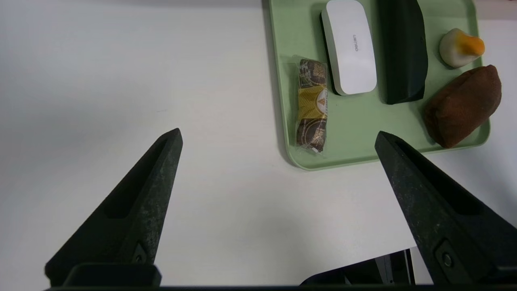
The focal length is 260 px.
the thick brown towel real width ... 75 millimetres.
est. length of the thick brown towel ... 130 millimetres.
